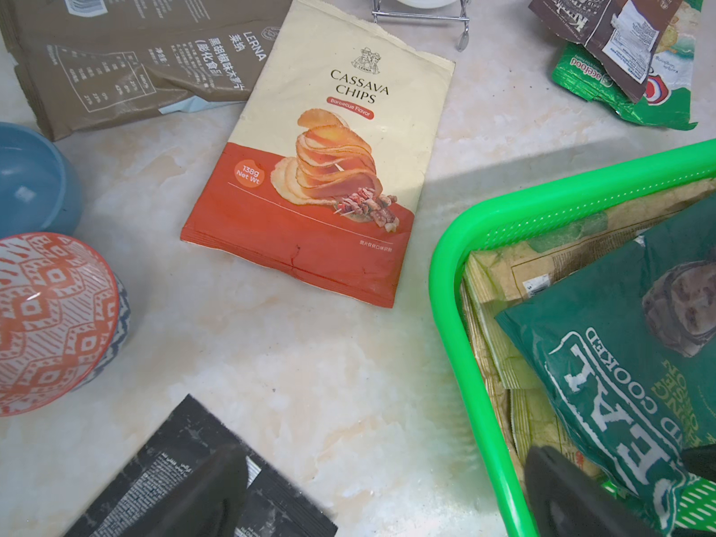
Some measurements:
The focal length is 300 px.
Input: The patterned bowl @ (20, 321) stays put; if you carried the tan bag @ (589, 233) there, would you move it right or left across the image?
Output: left
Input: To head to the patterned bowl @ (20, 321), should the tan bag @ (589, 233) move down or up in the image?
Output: down
